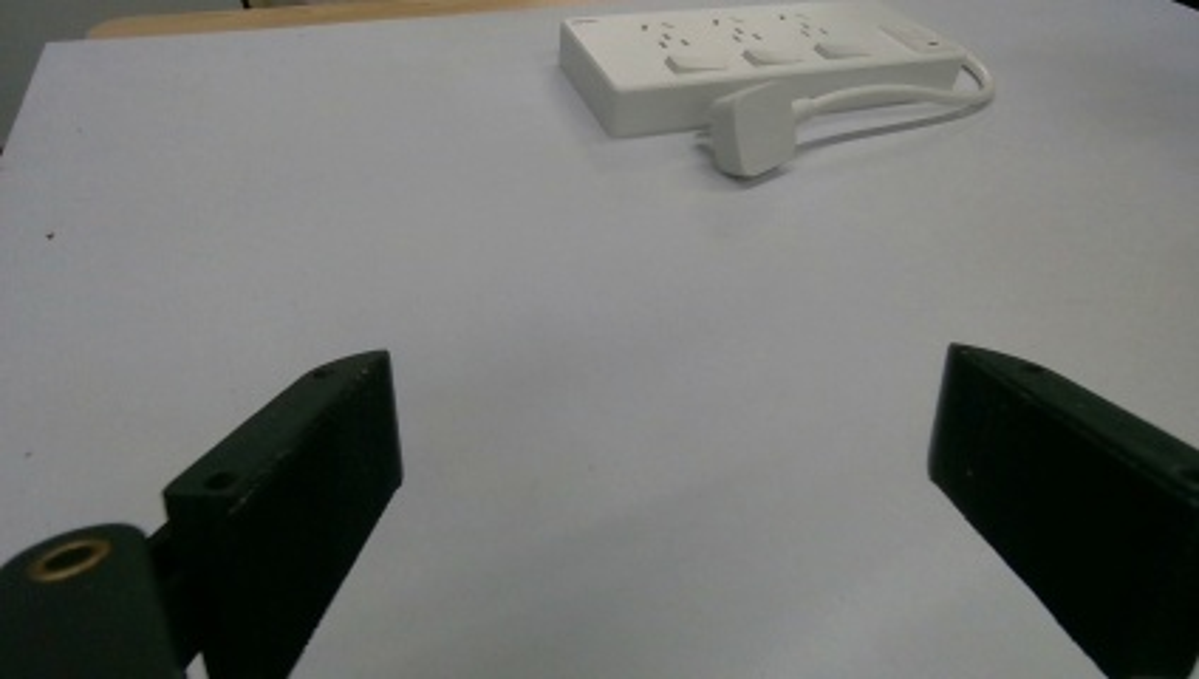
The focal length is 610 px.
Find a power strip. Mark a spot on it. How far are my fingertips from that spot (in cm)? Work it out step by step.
Where the fingertips would meet: at (655, 374), depth ≈ 11.2 cm
Power strip: at (651, 63), depth ≈ 30.1 cm
Ahead = object depth - fingertip depth = 30.1 - 11.2 = 18.9 cm
Right of the fingertips ≈ 1.6 cm
Down from the fingertips ≈ -14.2 cm
Total distance = √(ahead² + right² + down²) = √(18.9² + 1.6² + (-14.2)²) = 23.7 cm
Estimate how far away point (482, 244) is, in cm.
23.6
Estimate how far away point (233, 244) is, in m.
0.226
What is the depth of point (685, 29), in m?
0.333
